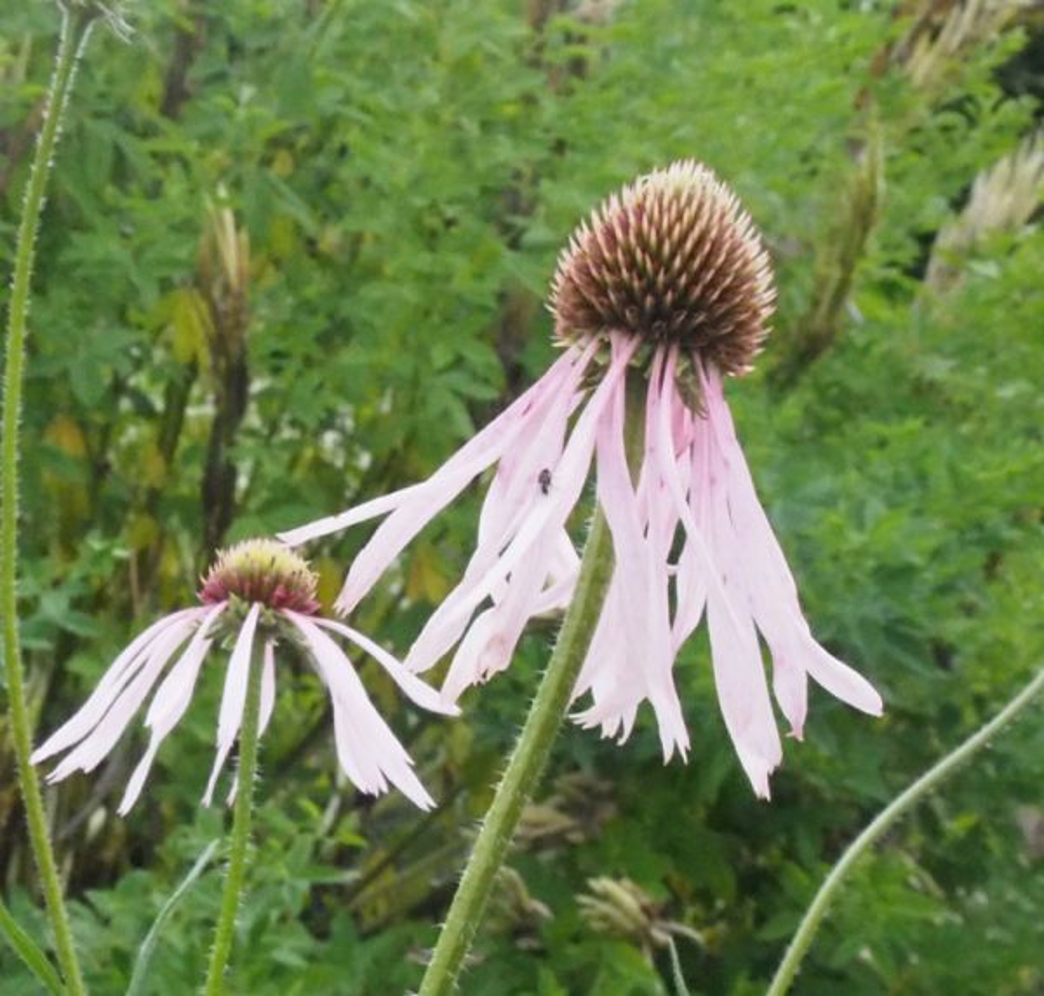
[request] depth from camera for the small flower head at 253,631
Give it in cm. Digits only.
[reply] 43.5
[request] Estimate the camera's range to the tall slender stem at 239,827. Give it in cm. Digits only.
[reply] 40.0
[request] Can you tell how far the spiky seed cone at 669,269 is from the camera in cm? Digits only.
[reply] 39.3
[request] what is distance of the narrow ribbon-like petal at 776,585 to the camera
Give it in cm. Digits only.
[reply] 36.2
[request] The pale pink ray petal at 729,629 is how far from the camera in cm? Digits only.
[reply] 35.1
